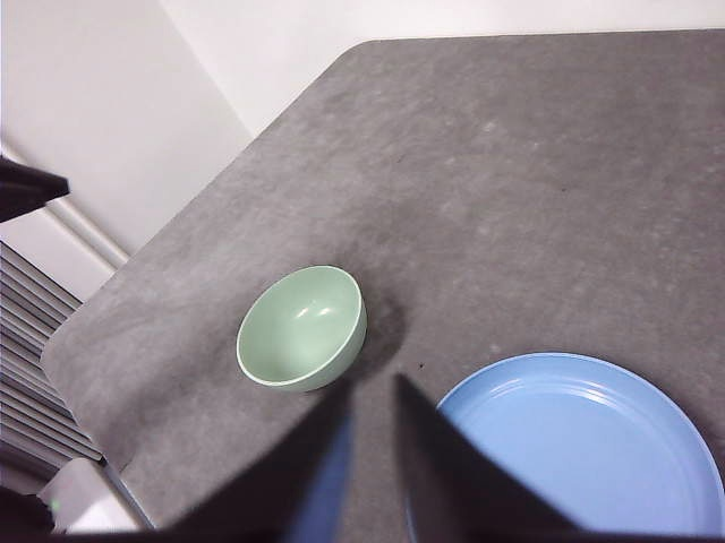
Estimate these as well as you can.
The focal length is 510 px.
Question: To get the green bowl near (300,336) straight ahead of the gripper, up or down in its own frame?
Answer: down

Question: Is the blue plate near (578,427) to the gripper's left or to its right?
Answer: right

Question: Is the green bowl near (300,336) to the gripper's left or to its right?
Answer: left

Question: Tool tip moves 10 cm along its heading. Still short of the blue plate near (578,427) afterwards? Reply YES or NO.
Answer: YES

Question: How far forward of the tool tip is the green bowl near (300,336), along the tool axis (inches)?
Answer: 15.0

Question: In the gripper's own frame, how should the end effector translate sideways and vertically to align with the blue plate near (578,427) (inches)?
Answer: 6.0 to the right, 6.9 down

